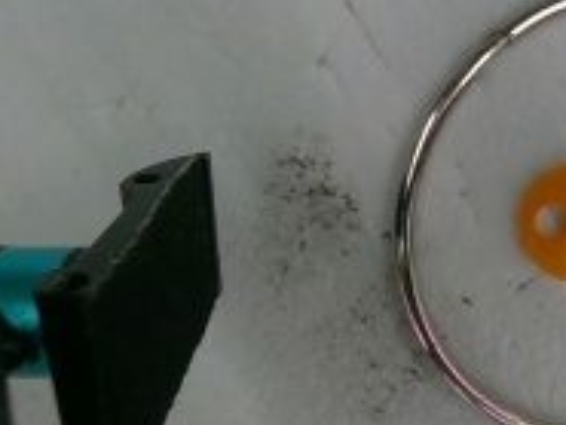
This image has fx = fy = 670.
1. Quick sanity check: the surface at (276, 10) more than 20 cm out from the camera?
no
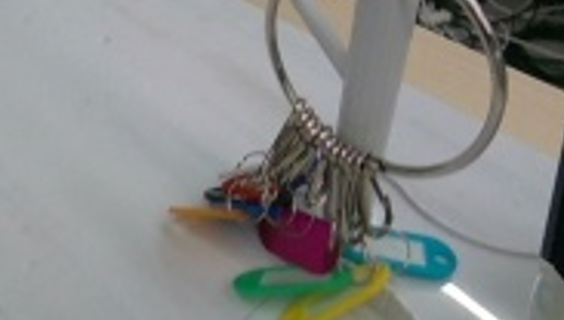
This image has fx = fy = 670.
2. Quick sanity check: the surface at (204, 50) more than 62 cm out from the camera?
no
